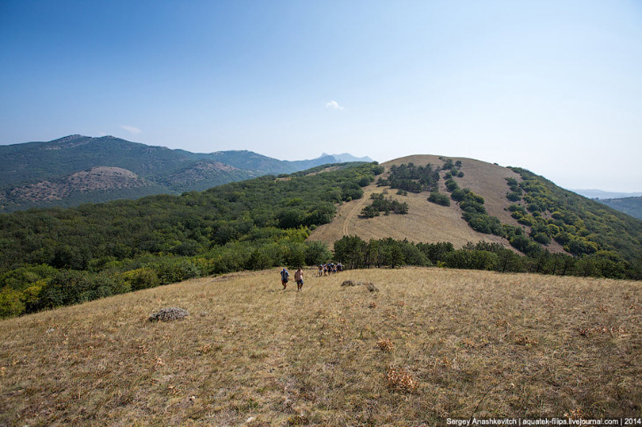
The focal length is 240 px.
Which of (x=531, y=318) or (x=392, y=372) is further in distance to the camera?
(x=531, y=318)

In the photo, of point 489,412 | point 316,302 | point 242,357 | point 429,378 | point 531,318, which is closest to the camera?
point 489,412

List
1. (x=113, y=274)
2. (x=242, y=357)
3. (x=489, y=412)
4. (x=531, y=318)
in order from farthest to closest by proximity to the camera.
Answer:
(x=113, y=274) > (x=531, y=318) > (x=242, y=357) > (x=489, y=412)

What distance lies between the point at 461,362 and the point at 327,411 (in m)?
5.02

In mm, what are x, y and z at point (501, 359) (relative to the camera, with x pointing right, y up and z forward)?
(6234, -5054, 8398)

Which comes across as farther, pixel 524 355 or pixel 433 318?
pixel 433 318

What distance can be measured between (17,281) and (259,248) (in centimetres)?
4777

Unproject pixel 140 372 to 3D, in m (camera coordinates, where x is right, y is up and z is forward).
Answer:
(-6.38, -5.60, 8.56)

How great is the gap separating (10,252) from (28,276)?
2925 centimetres

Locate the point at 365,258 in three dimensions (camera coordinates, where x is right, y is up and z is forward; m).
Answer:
(8.45, -8.40, 45.62)

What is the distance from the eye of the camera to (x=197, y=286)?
25.1 m

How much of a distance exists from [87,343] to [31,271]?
71.6 meters

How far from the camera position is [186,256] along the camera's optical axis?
221ft

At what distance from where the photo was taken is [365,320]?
41.4 feet

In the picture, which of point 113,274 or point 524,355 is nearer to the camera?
point 524,355

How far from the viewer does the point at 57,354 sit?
9.66 m

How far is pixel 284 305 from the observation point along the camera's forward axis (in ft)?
51.7

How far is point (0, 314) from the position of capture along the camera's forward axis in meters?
24.1

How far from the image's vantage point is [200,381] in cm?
812

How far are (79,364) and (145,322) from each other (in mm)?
4113

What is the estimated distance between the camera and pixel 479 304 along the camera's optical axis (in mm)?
14414

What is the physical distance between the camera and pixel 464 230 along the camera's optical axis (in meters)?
79.2

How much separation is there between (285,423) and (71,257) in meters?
92.7
